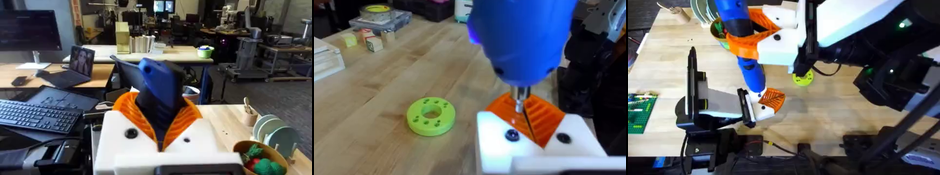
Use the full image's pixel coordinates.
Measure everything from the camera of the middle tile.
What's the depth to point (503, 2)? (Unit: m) The camera is 0.076 m from point (503, 2).
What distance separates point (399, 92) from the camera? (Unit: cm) Approximately 43.2 cm.
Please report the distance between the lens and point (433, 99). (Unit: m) I'd estimate 0.393 m.
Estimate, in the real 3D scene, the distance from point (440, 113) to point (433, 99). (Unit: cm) Estimated: 3.4 cm.
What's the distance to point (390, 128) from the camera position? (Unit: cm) Point (390, 128) sits about 35.0 cm away.
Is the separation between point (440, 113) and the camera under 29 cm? no
